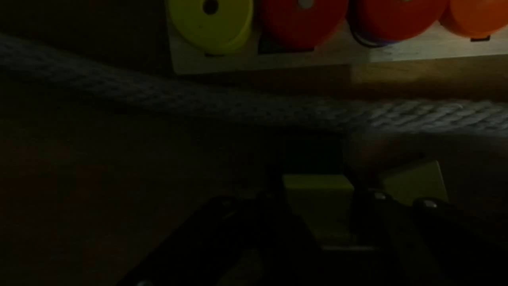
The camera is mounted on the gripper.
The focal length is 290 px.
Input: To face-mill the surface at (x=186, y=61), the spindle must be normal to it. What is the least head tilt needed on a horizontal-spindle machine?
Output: 90°
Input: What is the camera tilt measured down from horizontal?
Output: 76°
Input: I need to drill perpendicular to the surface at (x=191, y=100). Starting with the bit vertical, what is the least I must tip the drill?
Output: 7°
